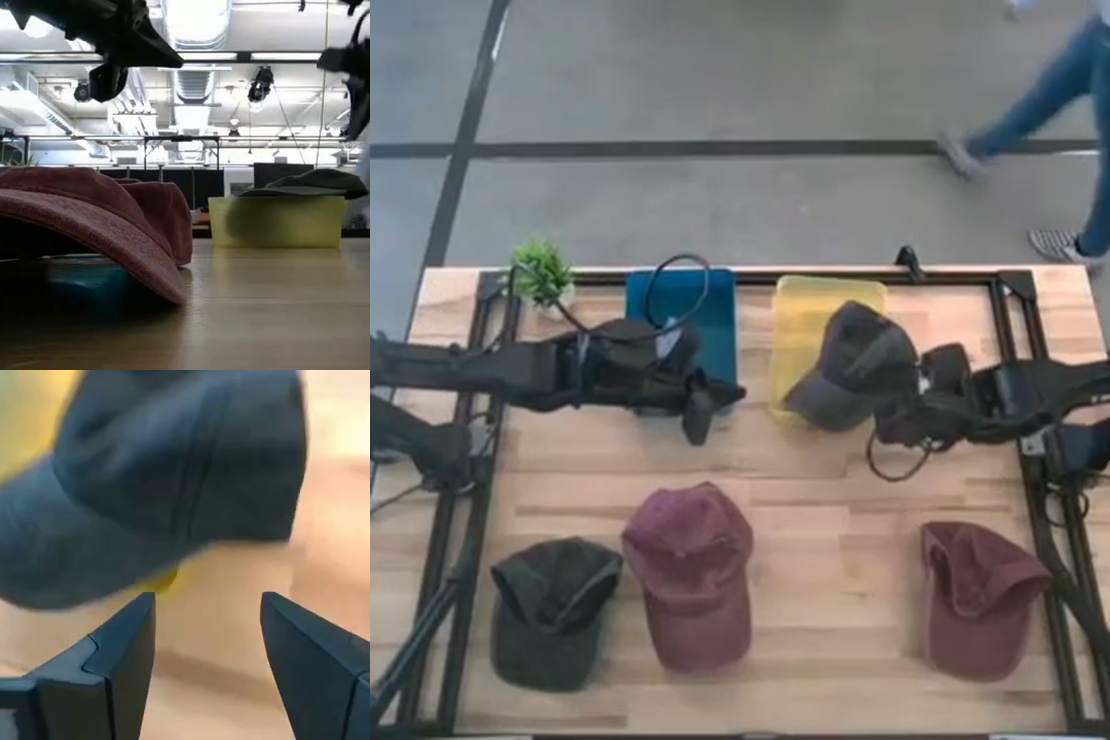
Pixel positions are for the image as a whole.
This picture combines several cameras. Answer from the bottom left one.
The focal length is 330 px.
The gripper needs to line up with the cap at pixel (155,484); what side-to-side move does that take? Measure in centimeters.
left: 2.0 cm
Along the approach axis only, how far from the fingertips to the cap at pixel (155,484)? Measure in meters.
0.021 m
